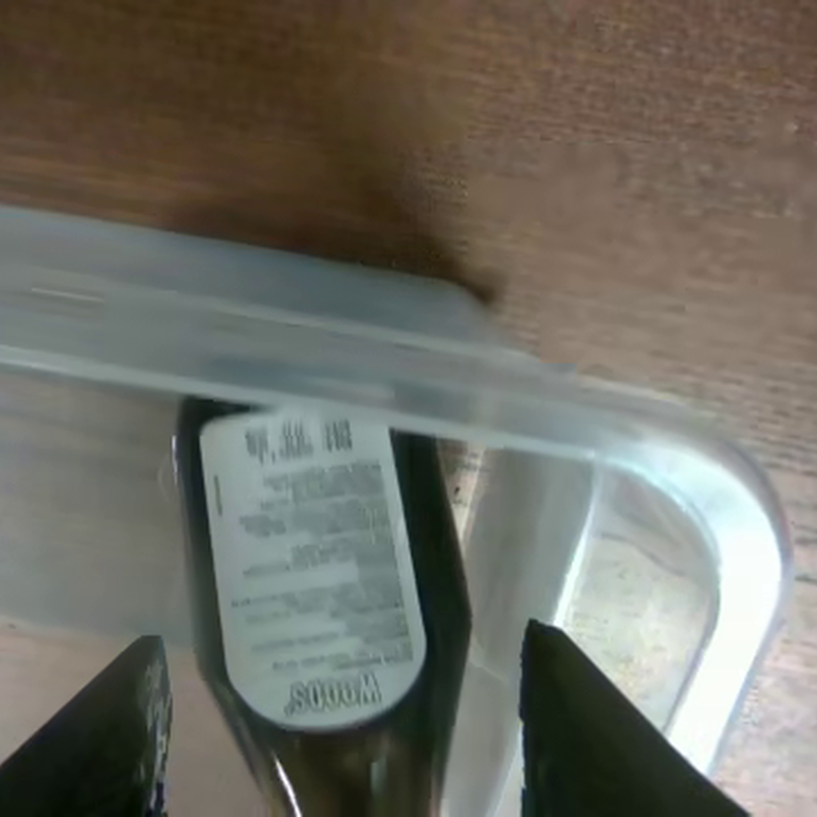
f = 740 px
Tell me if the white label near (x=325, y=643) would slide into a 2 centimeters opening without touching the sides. no
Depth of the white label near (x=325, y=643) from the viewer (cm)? 12.5 centimeters
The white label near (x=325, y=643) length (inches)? 2.1 inches
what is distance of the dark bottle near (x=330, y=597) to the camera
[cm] 12.7 centimeters
